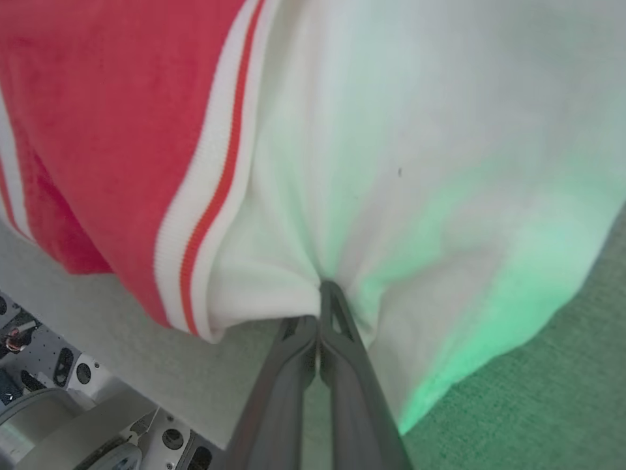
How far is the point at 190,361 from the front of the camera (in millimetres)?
119

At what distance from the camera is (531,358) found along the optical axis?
0.084 m

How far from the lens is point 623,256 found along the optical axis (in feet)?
0.248

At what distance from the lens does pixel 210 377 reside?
0.117 m

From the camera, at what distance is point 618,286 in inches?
3.04

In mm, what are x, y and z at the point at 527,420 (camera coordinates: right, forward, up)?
(61, 89, -53)

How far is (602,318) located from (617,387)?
2.0 cm

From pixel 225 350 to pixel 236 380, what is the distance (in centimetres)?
1.2

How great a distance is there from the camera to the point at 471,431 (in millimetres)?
93

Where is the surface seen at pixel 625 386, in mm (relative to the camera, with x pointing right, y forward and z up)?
(82, 81, -40)

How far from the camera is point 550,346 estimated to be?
0.274 feet

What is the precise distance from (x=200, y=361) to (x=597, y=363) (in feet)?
0.401

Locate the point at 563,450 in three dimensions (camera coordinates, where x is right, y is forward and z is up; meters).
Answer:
(0.071, 0.088, -0.062)

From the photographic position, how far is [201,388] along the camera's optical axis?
0.119 metres

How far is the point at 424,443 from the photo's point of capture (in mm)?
97
